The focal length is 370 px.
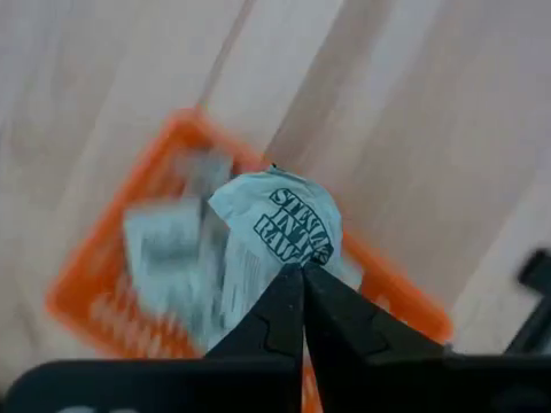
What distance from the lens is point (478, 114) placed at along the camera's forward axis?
20.5 centimetres

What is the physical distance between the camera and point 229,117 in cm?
20.3

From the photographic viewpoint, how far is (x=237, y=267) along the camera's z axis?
6.15 inches

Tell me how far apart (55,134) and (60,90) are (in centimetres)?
2.5

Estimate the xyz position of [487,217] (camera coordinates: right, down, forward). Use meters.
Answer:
(0.119, 0.006, 0.213)

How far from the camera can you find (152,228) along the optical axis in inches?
6.37

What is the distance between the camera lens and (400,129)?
0.20m

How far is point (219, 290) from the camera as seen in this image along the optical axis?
0.16 m

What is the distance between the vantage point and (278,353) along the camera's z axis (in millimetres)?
59

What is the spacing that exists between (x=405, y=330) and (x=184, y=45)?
0.605 ft

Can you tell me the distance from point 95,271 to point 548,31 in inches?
10.15

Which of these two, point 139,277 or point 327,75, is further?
point 327,75

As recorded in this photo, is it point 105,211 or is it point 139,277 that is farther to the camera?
point 105,211

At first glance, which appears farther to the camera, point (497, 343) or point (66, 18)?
point (497, 343)

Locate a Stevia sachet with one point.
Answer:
[272, 230]

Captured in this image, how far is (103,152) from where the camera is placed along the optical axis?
0.20 meters

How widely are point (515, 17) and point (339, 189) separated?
12.8cm

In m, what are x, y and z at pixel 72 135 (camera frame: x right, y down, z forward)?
(-0.113, -0.039, 0.203)
